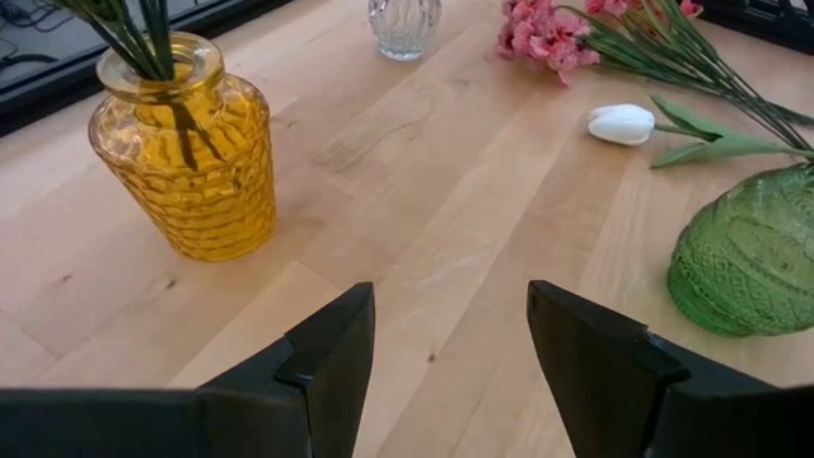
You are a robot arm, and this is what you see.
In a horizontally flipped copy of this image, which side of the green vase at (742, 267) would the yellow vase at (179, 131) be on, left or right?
Right

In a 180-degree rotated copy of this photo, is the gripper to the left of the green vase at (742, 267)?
No

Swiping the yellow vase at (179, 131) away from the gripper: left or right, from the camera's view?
Left

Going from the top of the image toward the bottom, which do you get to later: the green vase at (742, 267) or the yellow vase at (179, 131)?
The green vase

